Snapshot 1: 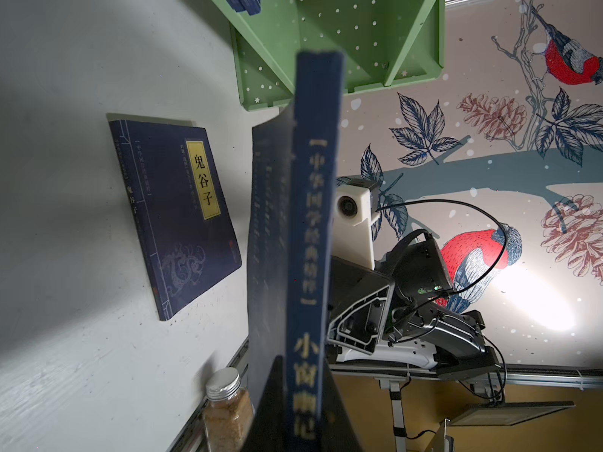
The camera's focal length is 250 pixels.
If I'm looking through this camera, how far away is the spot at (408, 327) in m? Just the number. 0.360
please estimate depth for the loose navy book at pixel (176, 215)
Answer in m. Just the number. 0.275
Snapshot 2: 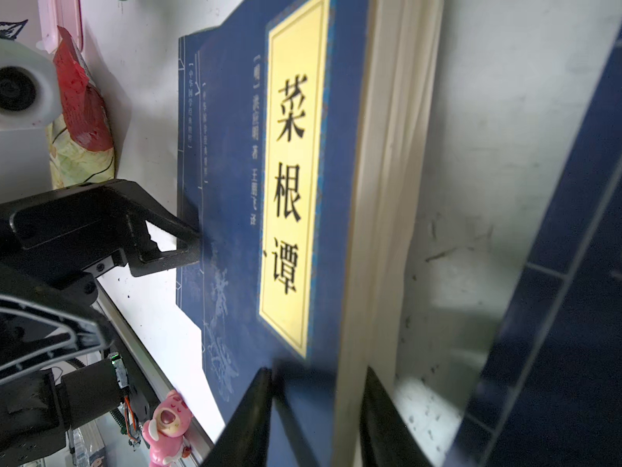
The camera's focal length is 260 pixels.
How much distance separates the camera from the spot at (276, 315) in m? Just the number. 0.090
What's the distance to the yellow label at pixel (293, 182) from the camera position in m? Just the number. 0.078
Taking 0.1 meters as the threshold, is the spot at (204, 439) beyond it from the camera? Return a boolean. True
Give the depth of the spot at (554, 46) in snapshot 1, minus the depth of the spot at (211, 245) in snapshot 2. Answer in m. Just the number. 0.505
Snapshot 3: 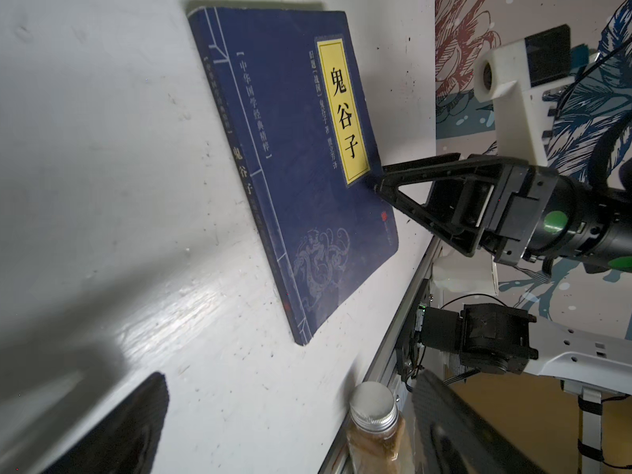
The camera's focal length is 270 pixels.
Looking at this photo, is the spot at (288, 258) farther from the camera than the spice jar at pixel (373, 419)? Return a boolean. False
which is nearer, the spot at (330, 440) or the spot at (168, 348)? spot at (168, 348)
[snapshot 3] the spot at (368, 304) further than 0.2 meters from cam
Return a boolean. True
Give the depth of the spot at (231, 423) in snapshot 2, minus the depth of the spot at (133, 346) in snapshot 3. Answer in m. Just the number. -0.027
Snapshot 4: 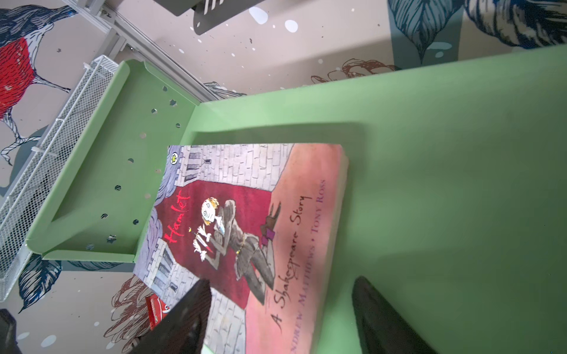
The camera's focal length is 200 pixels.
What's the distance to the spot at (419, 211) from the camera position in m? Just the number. 0.100
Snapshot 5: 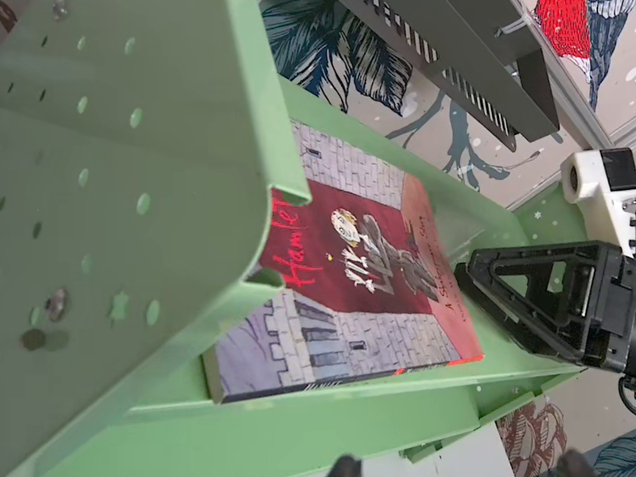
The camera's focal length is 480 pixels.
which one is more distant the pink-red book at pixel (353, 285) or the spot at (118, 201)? pink-red book at pixel (353, 285)
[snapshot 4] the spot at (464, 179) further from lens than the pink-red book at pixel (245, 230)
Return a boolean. False
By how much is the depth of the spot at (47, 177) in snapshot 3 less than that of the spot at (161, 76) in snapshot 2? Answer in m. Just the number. 0.141
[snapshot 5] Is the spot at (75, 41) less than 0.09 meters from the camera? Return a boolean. False
